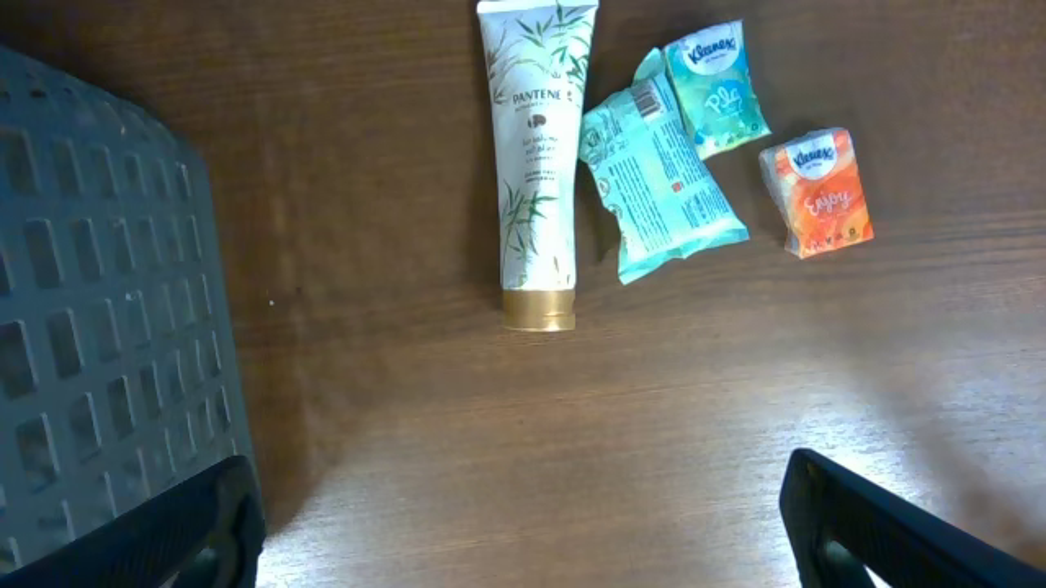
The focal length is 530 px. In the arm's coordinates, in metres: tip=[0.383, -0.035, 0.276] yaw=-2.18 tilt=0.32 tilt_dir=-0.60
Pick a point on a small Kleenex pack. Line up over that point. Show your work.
Small Kleenex pack: pixel (718, 85)
Where the gripper would land: (524, 299)
Error right in the picture ≈ 0.117 m
Error up in the picture ≈ 0.131 m
Picture right, in the arm's axes = (cos(yaw), sin(yaw)) = (cos(-2.18), sin(-2.18)) = (-0.572, -0.820)
Picture up, in the arm's axes = (-sin(yaw), cos(yaw)) = (0.820, -0.572)
Move = error right · picture right + error up · picture up = 0.117 · (-0.572, -0.820) + 0.131 · (0.820, -0.572) = (0.040, -0.171) m
Target = tip + move = (0.383, -0.035) + (0.040, -0.171) = (0.423, -0.206) m
Distance to move = √(0.040² + (-0.171)²) = 0.176 m
Already lined up (within 0.02 m)? 0.176 ≥ 0.02, so no
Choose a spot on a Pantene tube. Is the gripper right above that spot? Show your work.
Pantene tube: pixel (536, 164)
Where the gripper would land: (524, 299)
Error right in the picture ≈ 0.007 m
Error up in the picture ≈ 0.081 m
Picture right, in the arm's axes = (cos(yaw), sin(yaw)) = (cos(-2.18), sin(-2.18)) = (-0.572, -0.820)
Picture up, in the arm's axes = (-sin(yaw), cos(yaw)) = (0.820, -0.572)
Move = error right · picture right + error up · picture up = 0.007 · (-0.572, -0.820) + 0.081 · (0.820, -0.572) = (0.062, -0.052) m
Target = tip + move = (0.383, -0.035) + (0.062, -0.052) = (0.445, -0.087) m
Distance to move = √(0.062² + (-0.052)²) = 0.081 m
Lined up (within 0.02 m)? 0.081 ≥ 0.02, so no
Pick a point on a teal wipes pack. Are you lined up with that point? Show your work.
Teal wipes pack: pixel (664, 172)
Where the gripper would land: (524, 299)
Error right in the picture ≈ 0.085 m
Error up in the picture ≈ 0.078 m
Picture right, in the arm's axes = (cos(yaw), sin(yaw)) = (cos(-2.18), sin(-2.18)) = (-0.572, -0.820)
Picture up, in the arm's axes = (-sin(yaw), cos(yaw)) = (0.820, -0.572)
Move = error right · picture right + error up · picture up = 0.085 · (-0.572, -0.820) + 0.078 · (0.820, -0.572) = (0.015, -0.114) m
Target = tip + move = (0.383, -0.035) + (0.015, -0.114) = (0.398, -0.149) m
Distance to move = √(0.015² + (-0.114)²) = 0.115 m
Lined up (within 0.02 m)? 0.115 ≥ 0.02, so no
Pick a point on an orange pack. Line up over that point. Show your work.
Orange pack: pixel (824, 193)
Where the gripper would land: (524, 299)
Error right in the picture ≈ 0.192 m
Error up in the picture ≈ 0.067 m
Picture right, in the arm's axes = (cos(yaw), sin(yaw)) = (cos(-2.18), sin(-2.18)) = (-0.572, -0.820)
Picture up, in the arm's axes = (-sin(yaw), cos(yaw)) = (0.820, -0.572)
Move = error right · picture right + error up · picture up = 0.192 · (-0.572, -0.820) + 0.067 · (0.820, -0.572) = (-0.055, -0.196) m
Target = tip + move = (0.383, -0.035) + (-0.055, -0.196) = (0.328, -0.231) m
Distance to move = √((-0.055)² + (-0.196)²) = 0.204 m
Already lined up (within 0.02 m)? 0.204 ≥ 0.02, so no
